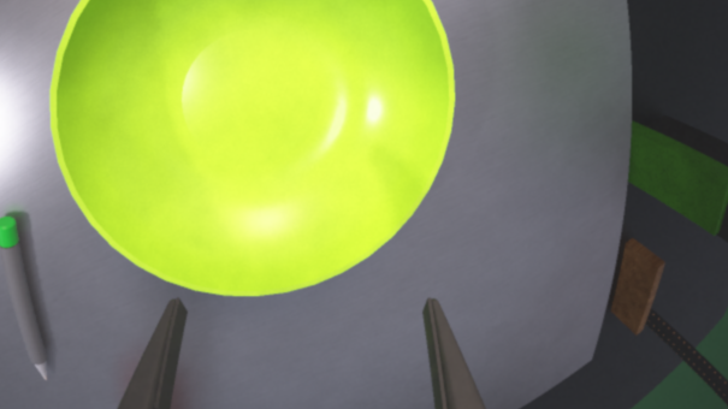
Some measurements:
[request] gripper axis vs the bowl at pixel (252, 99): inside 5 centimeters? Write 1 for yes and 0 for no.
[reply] 1
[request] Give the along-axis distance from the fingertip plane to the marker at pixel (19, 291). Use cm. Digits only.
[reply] 3.2
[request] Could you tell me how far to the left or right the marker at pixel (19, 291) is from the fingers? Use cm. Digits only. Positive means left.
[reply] +18.1
